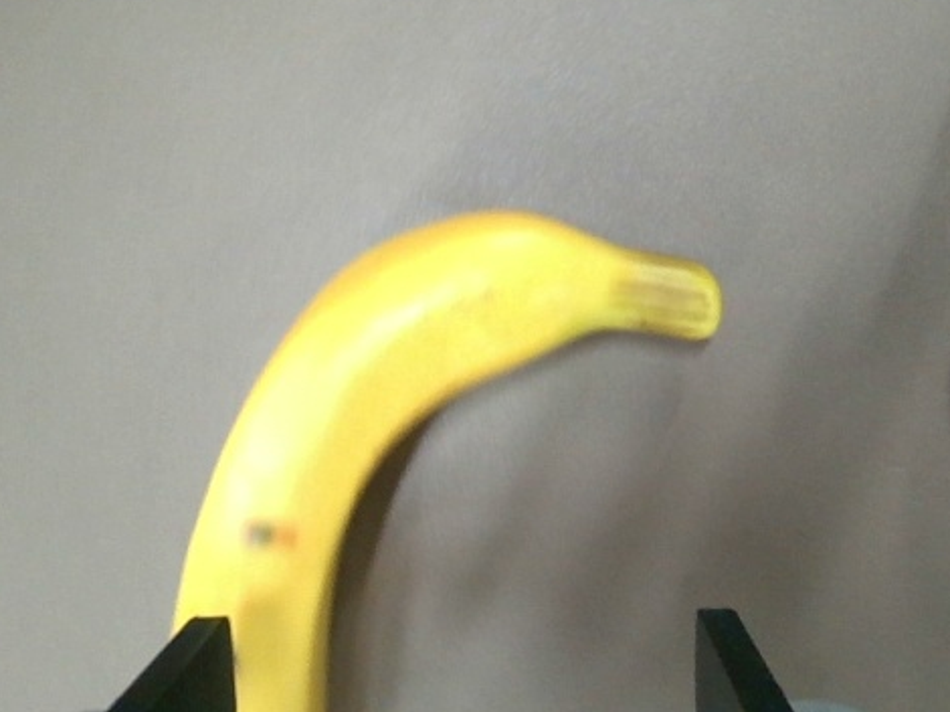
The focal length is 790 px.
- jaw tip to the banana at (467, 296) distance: 70 mm.
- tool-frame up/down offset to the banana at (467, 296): Up by 70 mm.
